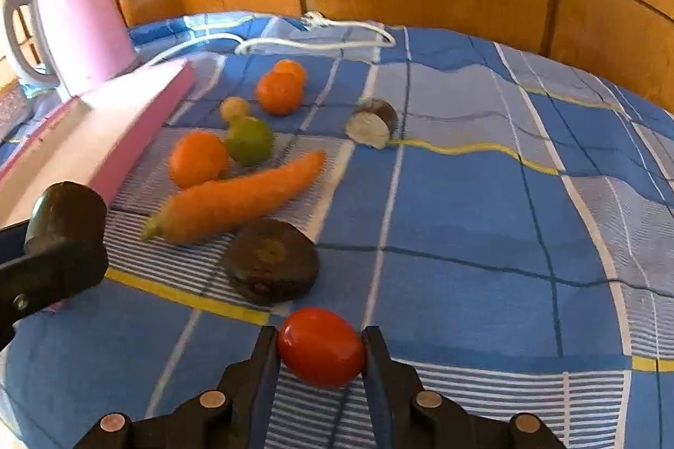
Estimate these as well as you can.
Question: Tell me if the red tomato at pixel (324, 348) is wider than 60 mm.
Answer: no

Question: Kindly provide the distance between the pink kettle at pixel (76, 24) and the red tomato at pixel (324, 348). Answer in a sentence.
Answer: Measured in 3D, the distance from the pink kettle at pixel (76, 24) to the red tomato at pixel (324, 348) is 515 mm.

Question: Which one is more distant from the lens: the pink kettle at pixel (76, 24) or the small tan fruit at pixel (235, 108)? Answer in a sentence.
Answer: Depth comparison of the pink kettle at pixel (76, 24) and the small tan fruit at pixel (235, 108): the farther is the pink kettle.

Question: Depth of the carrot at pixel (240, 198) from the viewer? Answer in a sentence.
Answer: Relative to the camera, the carrot at pixel (240, 198) sits at a depth of 175 mm.

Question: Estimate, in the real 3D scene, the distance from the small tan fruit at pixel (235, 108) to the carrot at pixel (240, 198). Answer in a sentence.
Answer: The straight-line distance between the small tan fruit at pixel (235, 108) and the carrot at pixel (240, 198) is 118 mm.

